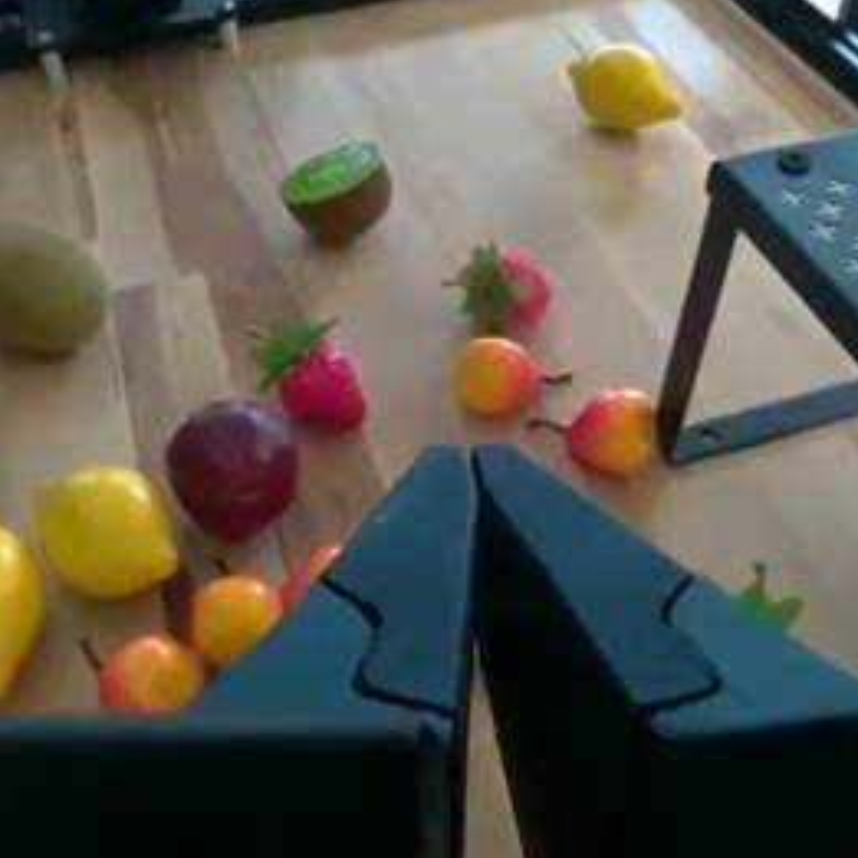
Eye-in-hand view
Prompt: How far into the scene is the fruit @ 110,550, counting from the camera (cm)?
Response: ~35.2 centimetres

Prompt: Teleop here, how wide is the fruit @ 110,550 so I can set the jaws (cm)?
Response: ~4.4 centimetres

